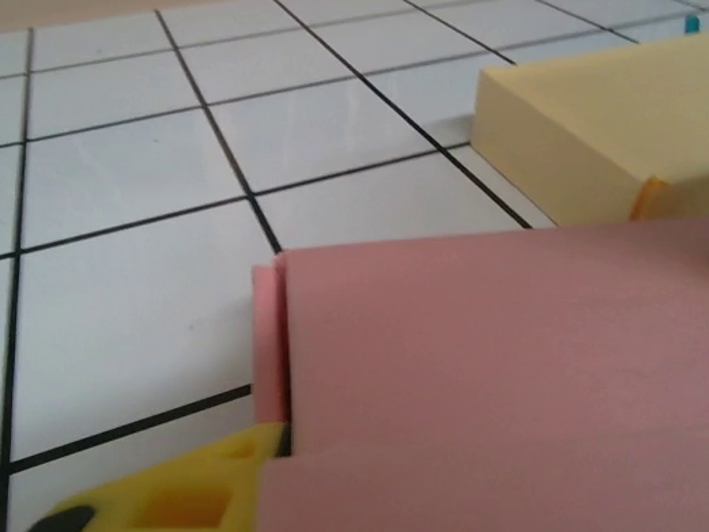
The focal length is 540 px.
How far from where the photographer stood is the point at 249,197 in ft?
0.79

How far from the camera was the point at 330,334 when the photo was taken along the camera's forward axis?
0.12 meters

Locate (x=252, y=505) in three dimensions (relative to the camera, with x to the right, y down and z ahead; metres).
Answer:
(-0.012, 0.028, 0.063)

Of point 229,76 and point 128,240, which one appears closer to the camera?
point 128,240

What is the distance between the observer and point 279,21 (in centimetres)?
41.5

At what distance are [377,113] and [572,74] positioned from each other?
0.10 meters

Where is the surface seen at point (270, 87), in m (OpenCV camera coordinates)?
(-0.052, -0.110, 0.327)

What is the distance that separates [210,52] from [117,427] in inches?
11.53

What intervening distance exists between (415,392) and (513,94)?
0.553 ft

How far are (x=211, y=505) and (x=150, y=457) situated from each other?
0.09m

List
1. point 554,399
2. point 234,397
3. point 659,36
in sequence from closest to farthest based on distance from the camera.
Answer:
point 554,399 → point 234,397 → point 659,36

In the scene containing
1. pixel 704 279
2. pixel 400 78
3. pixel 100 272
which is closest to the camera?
pixel 704 279

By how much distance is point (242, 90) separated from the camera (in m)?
0.32

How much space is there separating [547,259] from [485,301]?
2.7cm

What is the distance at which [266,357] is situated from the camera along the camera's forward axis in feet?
0.40

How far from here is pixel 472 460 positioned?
0.241 feet

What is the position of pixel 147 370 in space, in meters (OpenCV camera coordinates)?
(-0.067, 0.034, 0.170)

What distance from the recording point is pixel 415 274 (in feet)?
0.45

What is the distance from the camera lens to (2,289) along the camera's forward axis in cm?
19.6

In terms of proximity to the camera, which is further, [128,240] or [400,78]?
[400,78]

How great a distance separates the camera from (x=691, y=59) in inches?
9.88

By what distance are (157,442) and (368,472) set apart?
0.351ft

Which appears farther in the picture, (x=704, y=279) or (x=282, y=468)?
(x=704, y=279)
